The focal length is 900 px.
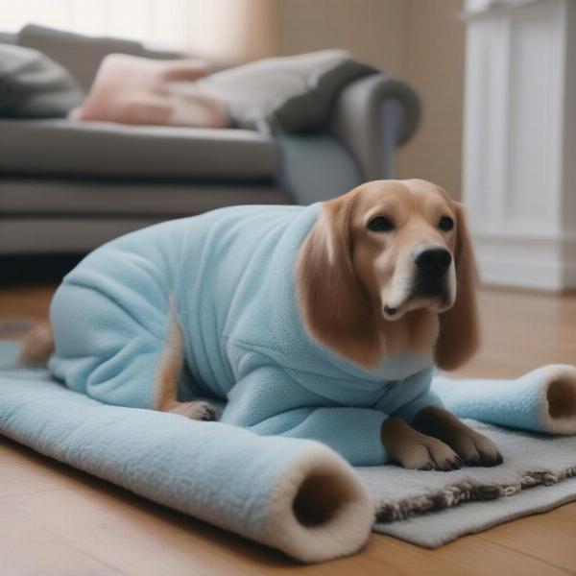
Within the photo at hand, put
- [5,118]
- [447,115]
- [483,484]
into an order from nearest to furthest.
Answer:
1. [483,484]
2. [5,118]
3. [447,115]

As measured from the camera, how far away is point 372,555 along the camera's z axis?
0.89 m

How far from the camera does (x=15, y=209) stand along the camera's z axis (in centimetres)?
323

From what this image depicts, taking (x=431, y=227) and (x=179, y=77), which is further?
(x=179, y=77)

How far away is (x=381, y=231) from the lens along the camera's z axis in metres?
1.18

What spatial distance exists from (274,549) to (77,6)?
4.33 metres

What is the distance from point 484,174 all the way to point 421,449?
9.90ft

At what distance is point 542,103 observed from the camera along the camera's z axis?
374cm

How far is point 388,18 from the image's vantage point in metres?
5.72

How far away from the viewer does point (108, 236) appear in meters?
3.40

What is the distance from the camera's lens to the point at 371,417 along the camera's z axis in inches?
47.7

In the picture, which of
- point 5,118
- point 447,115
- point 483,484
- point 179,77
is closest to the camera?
point 483,484

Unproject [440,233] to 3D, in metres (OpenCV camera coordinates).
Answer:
(0.20, -0.07, 1.19)

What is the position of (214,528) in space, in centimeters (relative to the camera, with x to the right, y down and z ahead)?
(-8, 26, 97)

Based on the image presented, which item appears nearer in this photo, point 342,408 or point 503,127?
point 342,408

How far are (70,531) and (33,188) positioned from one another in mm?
2473

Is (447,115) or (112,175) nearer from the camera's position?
(112,175)

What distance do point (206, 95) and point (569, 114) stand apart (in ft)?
5.05

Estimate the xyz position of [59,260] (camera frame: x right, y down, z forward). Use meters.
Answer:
(-0.99, -0.12, 3.92)

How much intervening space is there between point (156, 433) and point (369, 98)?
8.99 ft

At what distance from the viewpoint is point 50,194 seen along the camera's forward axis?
3.29 m

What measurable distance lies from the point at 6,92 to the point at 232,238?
2.09 meters

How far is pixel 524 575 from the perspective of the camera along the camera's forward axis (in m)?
0.84
